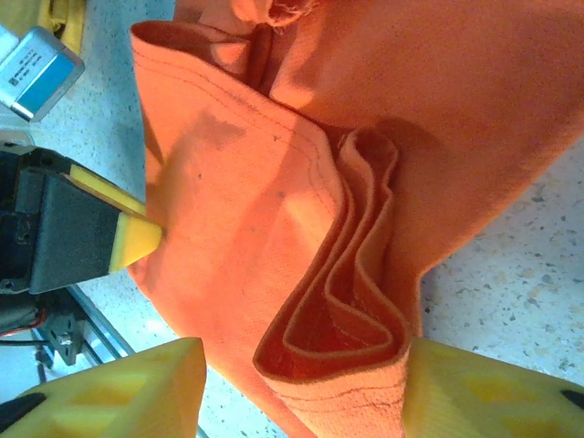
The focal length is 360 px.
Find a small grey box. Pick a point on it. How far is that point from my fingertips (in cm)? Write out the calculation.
Where the fingertips would meet: at (298, 355), depth: about 9.3 cm
Small grey box: at (35, 64), depth: about 17.0 cm
Ahead = object depth - fingertip depth = 17.0 - 9.3 = 7.7 cm
Right of the fingertips: about -12.5 cm
Down from the fingertips: about -11.1 cm
Distance = sqrt(ahead^2 + right^2 + down^2) = sqrt(7.7^2 + (-12.5)^2 + (-11.1)^2) = 18.4 cm
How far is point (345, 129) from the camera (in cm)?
14.5
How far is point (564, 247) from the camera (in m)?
0.12
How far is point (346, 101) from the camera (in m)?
0.14
